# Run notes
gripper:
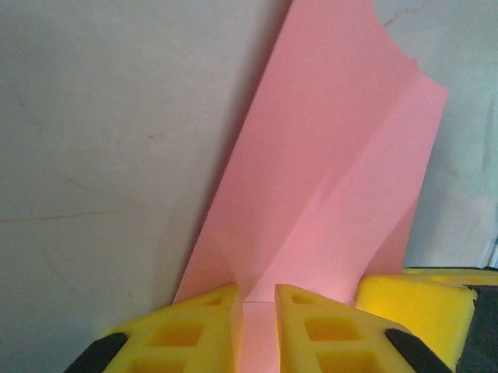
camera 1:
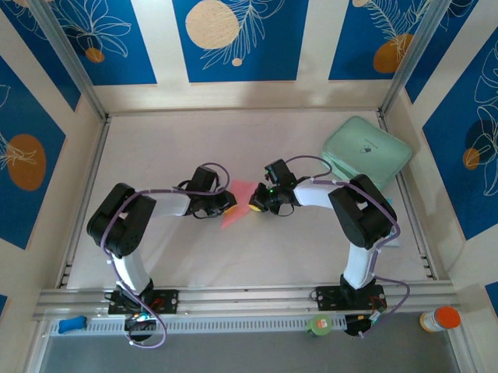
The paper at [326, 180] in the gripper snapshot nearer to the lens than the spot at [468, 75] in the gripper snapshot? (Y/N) Y.
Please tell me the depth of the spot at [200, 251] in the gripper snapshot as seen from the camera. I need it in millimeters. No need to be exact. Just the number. 80
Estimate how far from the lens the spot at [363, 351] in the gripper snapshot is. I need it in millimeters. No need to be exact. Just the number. 57
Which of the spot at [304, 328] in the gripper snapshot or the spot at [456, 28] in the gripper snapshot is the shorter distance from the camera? spot at [304, 328] in the gripper snapshot
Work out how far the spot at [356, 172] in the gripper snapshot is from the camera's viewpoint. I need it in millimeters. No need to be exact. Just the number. 118
